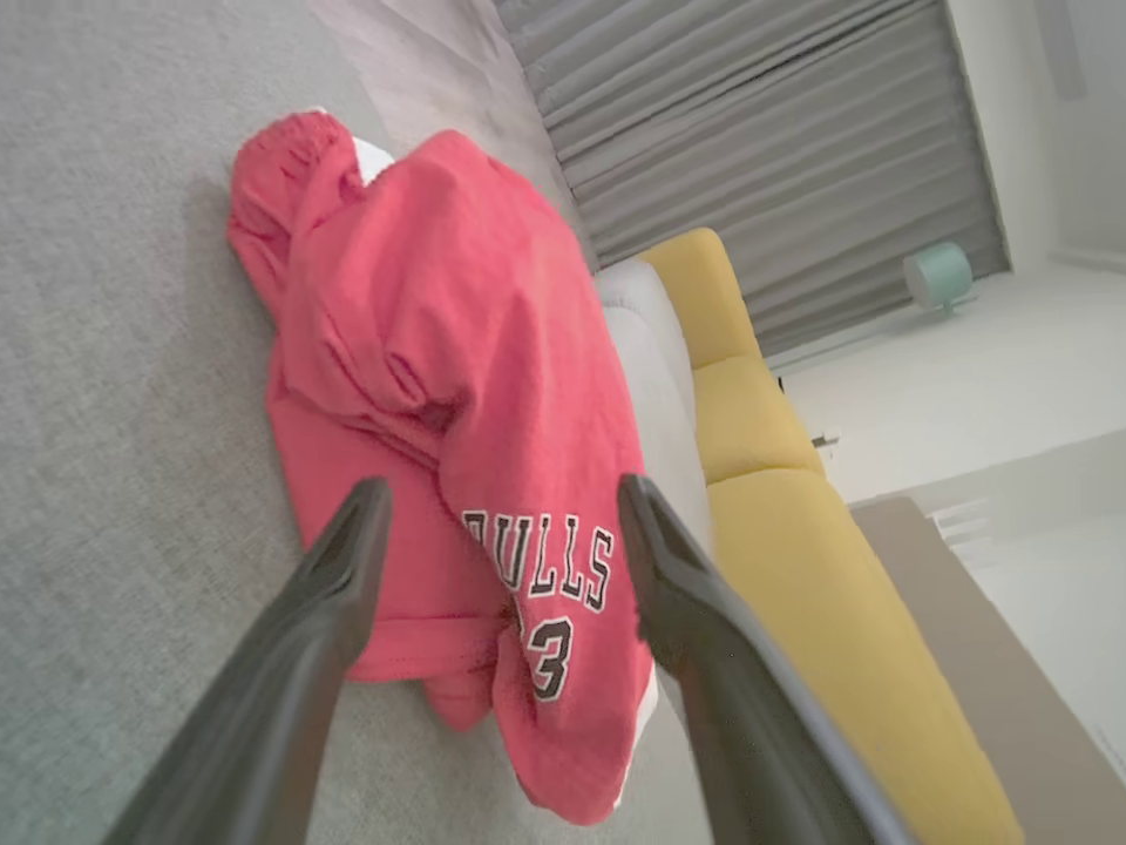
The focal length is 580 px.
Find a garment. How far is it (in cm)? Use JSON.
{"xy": [454, 387], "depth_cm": 14.1}
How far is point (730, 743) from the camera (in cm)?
6.5
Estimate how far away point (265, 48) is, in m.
0.281
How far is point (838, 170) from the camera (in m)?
3.038
